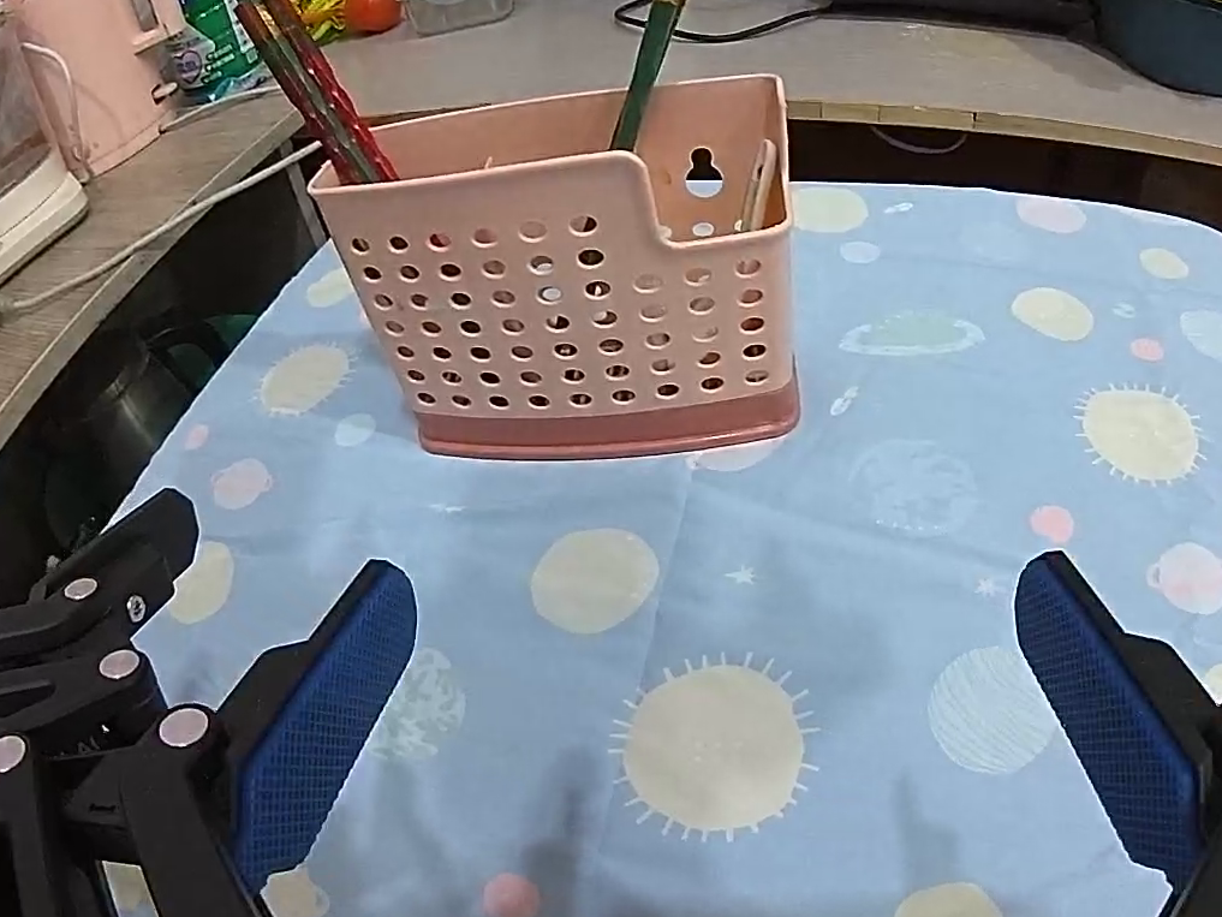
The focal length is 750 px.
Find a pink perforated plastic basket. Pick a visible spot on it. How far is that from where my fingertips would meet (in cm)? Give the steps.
Where the fingertips would meet: pixel (724, 566), depth: about 12.9 cm
Pink perforated plastic basket: pixel (562, 293), depth: about 28.0 cm
Ahead = object depth - fingertip depth = 28.0 - 12.9 = 15.1 cm
Right of the fingertips: about -6.0 cm
Down from the fingertips: about -6.2 cm
Total distance = sqrt(ahead^2 + right^2 + down^2) = sqrt(15.1^2 + (-6.0)^2 + (-6.2)^2) = 17.4 cm
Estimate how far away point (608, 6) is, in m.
0.756
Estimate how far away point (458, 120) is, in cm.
29.7
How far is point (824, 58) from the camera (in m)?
0.596
